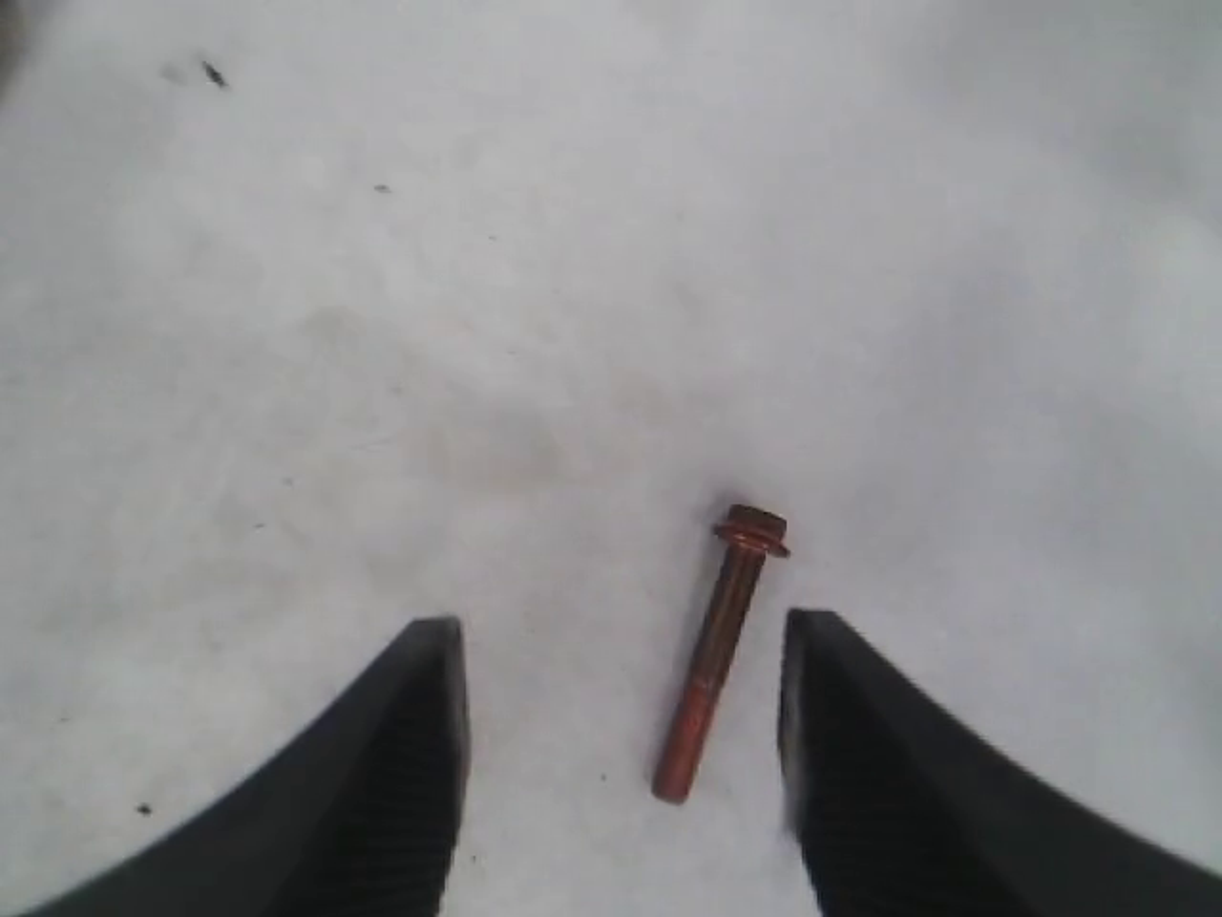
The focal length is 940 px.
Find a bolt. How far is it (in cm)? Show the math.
Position in the image: (720, 650)
Edge pixels: (651, 780), (763, 510)
Span in the image = √((763 - 651)² + (780 - 510)²) = 292 px
Real span ≈ 7.5 cm
Distance from the camera = focal length × real span / span in the image = 940 × 7.5 / 292 = 24.1 cm
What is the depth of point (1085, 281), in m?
0.312
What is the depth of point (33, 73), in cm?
23.6
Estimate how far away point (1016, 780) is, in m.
0.077
